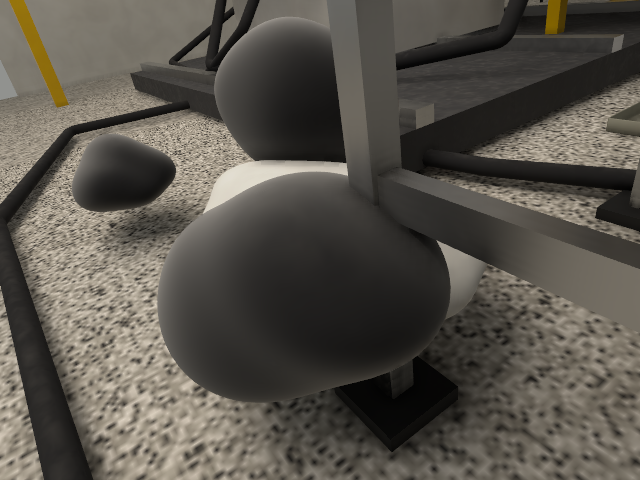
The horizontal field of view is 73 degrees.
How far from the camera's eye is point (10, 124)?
11.328 ft

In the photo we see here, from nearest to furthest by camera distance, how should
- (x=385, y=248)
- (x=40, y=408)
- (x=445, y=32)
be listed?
1. (x=385, y=248)
2. (x=40, y=408)
3. (x=445, y=32)

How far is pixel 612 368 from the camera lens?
27.44 inches

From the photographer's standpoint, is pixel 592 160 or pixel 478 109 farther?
pixel 478 109

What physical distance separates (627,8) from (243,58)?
2.938m

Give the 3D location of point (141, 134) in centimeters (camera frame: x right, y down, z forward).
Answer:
(-103.1, -61.0, 252.2)

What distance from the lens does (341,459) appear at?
632 mm

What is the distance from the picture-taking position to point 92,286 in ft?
3.769

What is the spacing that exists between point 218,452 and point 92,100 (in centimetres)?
404.8

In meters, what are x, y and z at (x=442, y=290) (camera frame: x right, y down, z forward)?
(0.128, 0.053, 0.456)

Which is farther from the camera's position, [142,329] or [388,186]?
[142,329]

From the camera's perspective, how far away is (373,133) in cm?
46.5

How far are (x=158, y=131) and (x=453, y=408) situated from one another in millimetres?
2346

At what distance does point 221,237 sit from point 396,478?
1.334ft

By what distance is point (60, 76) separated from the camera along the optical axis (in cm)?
500.3

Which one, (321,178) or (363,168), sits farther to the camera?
(321,178)

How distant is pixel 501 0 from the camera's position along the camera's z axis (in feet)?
9.027

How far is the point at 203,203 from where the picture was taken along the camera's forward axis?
1.517m

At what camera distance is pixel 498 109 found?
1.561 meters

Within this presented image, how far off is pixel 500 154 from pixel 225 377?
132.8 cm

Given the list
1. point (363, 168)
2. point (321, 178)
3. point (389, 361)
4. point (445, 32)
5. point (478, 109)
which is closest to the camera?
point (389, 361)

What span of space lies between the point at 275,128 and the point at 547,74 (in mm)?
1312

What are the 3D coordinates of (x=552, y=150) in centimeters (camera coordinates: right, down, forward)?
(78.2, -30.1, 146.8)
